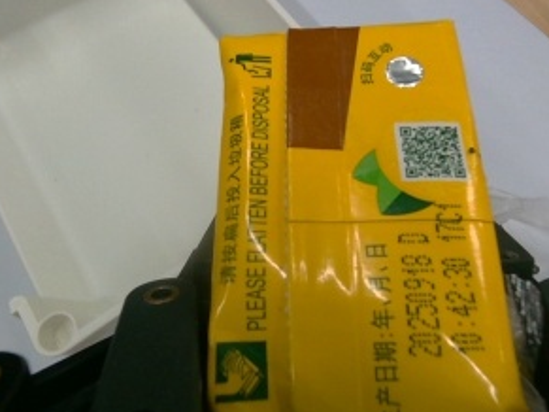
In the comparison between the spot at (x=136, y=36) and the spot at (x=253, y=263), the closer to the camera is the spot at (x=253, y=263).
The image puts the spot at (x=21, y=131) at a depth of 32.6 centimeters.
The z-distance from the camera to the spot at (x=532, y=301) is 6.9 centimeters.
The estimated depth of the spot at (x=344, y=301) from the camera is 6.6 centimeters.
